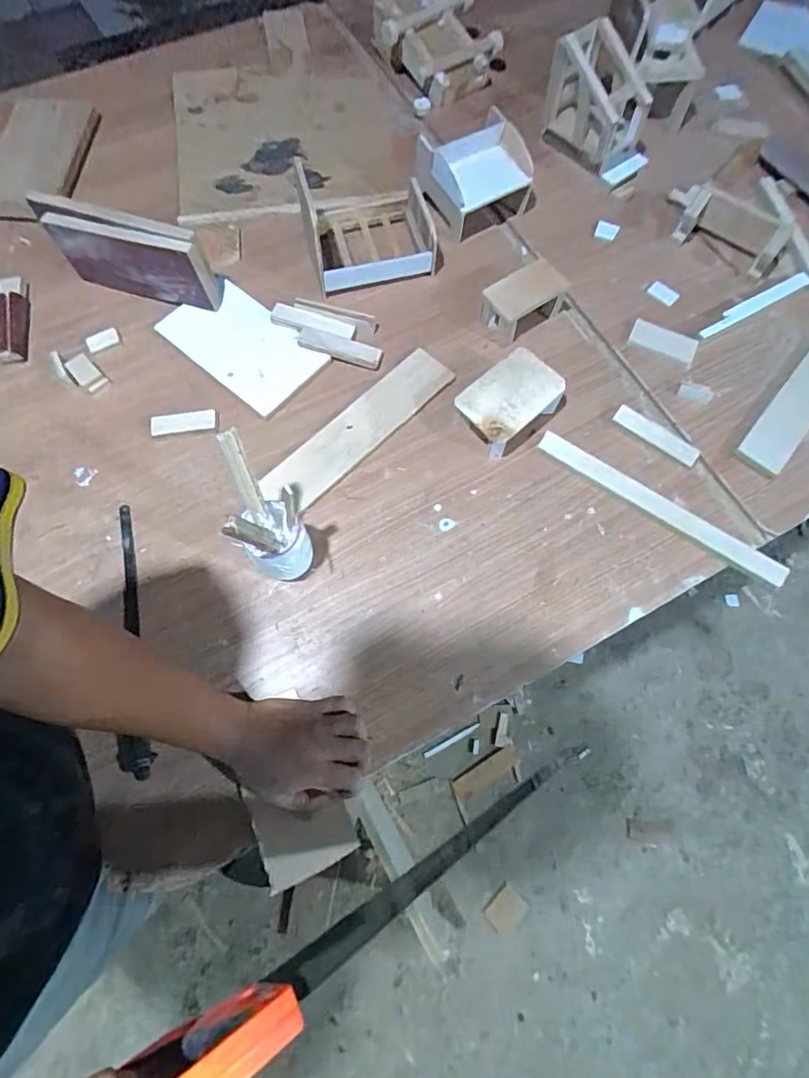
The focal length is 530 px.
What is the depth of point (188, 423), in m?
0.663
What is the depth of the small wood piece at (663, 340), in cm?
73.9
